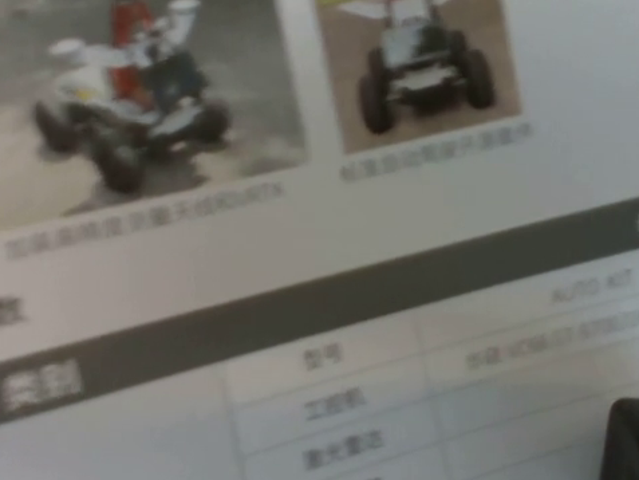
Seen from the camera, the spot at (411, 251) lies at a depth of 11 cm.
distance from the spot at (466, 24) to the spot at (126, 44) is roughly 5 cm
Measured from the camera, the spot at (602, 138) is 12 cm away.
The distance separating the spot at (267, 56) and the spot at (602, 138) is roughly 5 cm.
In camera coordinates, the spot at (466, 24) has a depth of 12 cm.
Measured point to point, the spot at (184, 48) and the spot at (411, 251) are 4 cm apart.
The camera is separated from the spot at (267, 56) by 11 cm.
